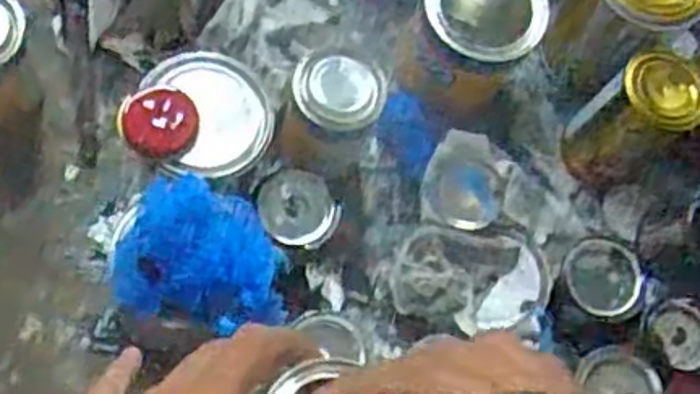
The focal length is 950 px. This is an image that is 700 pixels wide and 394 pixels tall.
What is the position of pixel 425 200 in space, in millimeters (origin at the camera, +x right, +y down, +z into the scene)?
(65, 3, 828)

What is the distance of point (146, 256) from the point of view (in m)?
0.645

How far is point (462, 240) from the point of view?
81.1 cm

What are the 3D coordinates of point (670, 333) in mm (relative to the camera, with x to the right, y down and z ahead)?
(262, 111, 790)

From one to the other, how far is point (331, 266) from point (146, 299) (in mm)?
194

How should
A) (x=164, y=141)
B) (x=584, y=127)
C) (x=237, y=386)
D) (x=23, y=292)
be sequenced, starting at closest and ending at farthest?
(x=237, y=386), (x=164, y=141), (x=23, y=292), (x=584, y=127)

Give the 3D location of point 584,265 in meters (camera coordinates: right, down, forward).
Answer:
(0.196, 0.057, 0.804)

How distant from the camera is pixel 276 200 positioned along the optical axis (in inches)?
30.40

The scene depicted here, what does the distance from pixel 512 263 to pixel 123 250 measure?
34.4 centimetres

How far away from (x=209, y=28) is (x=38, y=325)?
0.290 meters

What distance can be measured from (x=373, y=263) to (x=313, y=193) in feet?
0.307

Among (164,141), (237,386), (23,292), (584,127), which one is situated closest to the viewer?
(237,386)

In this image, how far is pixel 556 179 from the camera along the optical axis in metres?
0.877

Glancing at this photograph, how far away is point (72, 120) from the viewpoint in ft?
2.687

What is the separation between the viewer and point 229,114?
2.721 ft

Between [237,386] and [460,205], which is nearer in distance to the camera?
[237,386]

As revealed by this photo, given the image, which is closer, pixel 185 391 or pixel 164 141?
pixel 185 391

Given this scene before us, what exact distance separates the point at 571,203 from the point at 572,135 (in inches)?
2.46

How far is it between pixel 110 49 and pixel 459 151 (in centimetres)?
32.8

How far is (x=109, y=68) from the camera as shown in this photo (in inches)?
33.25

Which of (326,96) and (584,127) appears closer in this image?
(326,96)

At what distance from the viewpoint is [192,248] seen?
2.118 feet

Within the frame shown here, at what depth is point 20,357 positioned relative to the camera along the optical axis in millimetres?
761
